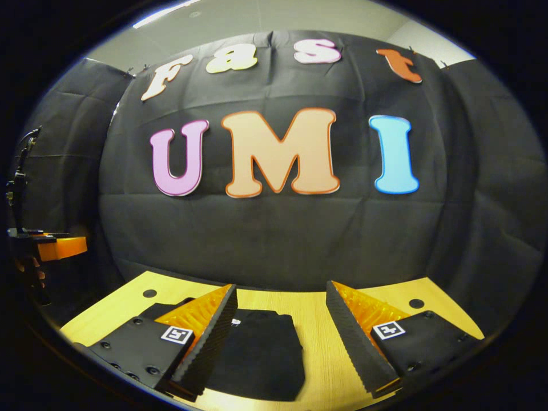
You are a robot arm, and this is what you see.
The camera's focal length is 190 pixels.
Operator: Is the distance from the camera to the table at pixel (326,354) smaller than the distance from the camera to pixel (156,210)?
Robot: yep
